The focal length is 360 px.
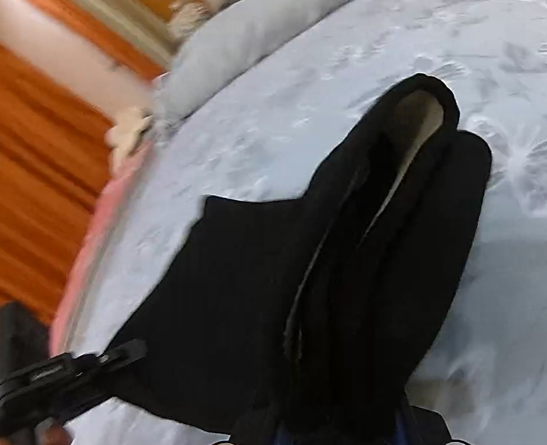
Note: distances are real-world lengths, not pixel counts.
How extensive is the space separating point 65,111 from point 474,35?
2.758 metres

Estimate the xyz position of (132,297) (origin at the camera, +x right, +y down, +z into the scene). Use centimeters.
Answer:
(-27.8, 13.2, 66.1)

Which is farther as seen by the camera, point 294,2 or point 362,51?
point 294,2

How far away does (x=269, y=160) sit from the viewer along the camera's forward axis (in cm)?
50.2

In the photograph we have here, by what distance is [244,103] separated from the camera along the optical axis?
0.811 m

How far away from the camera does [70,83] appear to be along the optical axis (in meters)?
2.272

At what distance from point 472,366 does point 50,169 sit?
2.694 m

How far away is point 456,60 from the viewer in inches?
12.71

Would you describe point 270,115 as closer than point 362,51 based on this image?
No

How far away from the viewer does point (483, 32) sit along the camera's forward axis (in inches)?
12.58

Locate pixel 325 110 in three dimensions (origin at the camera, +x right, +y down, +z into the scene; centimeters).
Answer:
(6.3, -15.1, 46.6)

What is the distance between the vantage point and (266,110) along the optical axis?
0.648 meters

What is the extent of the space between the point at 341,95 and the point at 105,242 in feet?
5.565

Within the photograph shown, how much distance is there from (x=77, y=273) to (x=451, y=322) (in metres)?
2.205

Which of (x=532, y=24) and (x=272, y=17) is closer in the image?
(x=532, y=24)

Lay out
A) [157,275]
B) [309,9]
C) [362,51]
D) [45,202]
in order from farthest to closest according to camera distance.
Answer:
[45,202]
[309,9]
[157,275]
[362,51]

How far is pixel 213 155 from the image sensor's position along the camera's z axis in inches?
28.87

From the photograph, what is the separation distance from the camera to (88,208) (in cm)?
237.3

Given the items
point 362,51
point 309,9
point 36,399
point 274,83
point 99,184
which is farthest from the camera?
point 99,184

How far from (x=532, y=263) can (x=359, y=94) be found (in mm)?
322

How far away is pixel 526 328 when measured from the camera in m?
0.145

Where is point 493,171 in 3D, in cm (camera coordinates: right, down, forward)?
(14.7, -4.1, 21.6)

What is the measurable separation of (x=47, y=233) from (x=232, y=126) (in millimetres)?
1979
